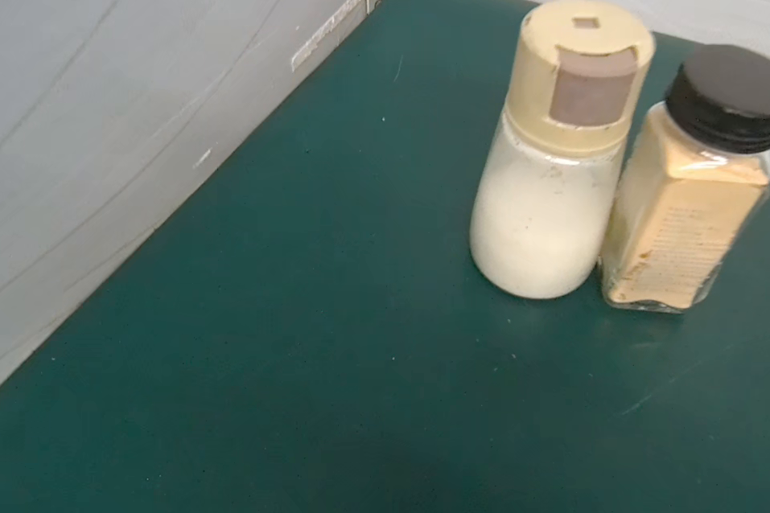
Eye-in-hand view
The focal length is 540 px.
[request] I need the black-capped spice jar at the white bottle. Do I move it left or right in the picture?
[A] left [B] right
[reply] [A]
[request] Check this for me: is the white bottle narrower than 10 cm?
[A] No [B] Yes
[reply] [B]
